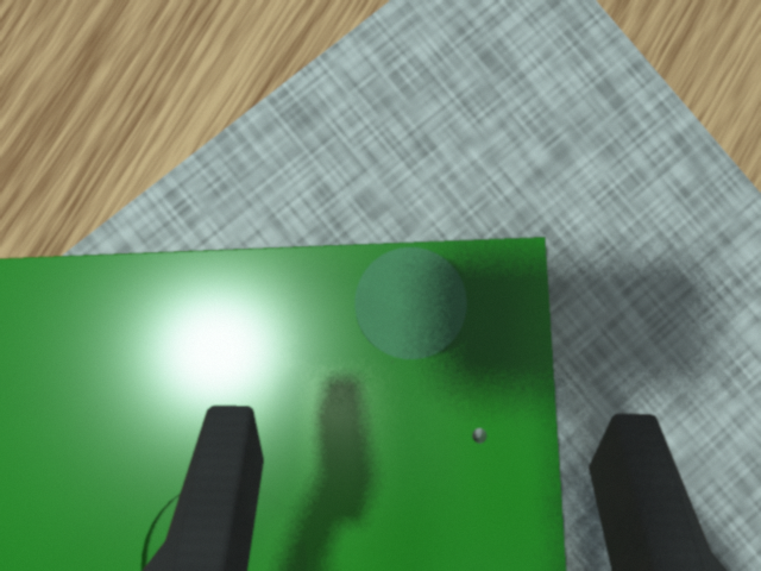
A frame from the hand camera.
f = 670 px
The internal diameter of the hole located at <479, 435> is 0.5 cm.
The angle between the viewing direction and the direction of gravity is 5°.
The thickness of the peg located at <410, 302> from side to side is 3.1 cm.
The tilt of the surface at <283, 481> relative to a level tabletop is 0°.
